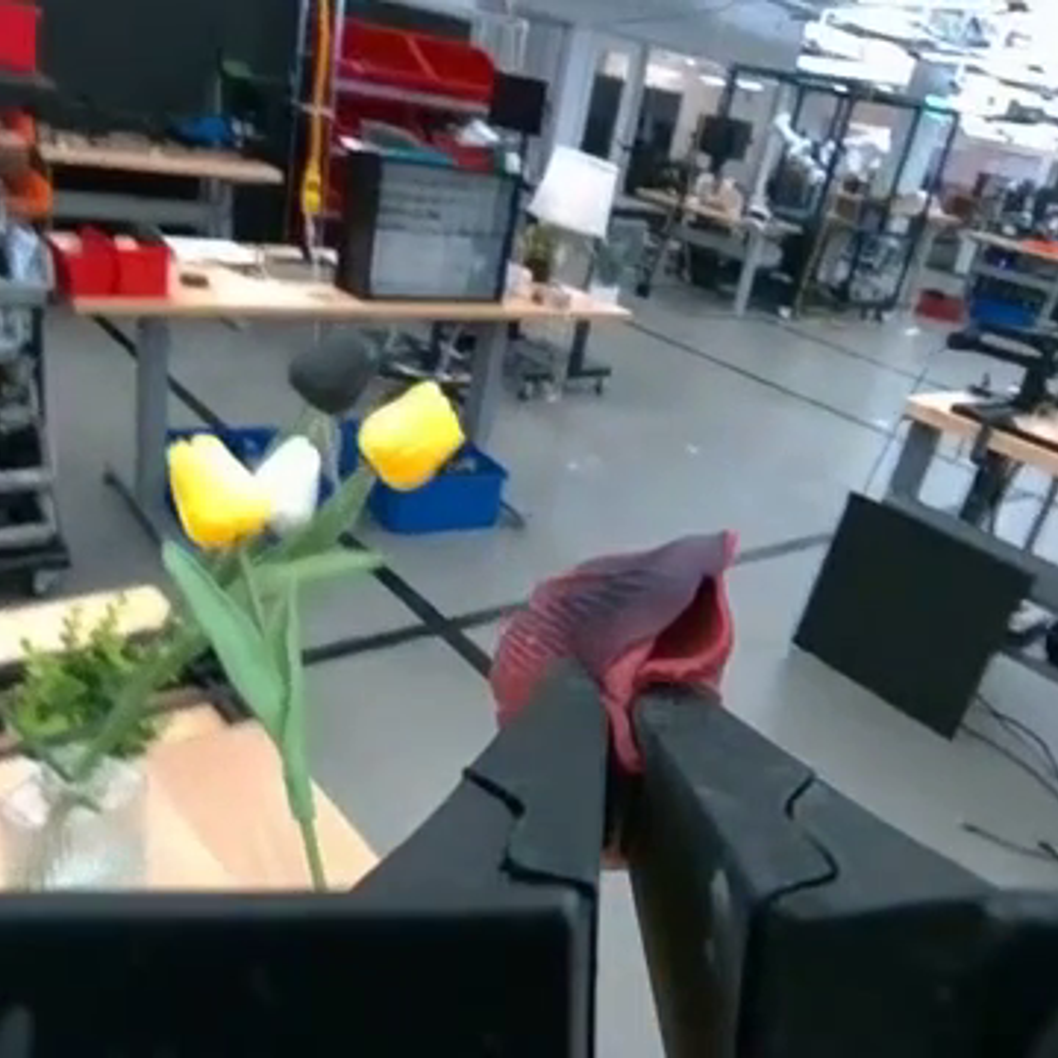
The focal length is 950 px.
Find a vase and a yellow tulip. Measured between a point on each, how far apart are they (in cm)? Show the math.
Vase: pixel (72, 821), depth ≈ 46.5 cm
Yellow tulip: pixel (409, 442), depth ≈ 43.0 cm
Difference in the image plane ≈ 25.0 cm
Depth difference = 46.5 - 43.0 = 3.5 cm
Total distance = √(difference in the image plane² + depth difference²) = √(25.0² + 3.5²) = 25.2 cm
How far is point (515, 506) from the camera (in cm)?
346.6
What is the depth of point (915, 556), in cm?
256.0
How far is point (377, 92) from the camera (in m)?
4.768
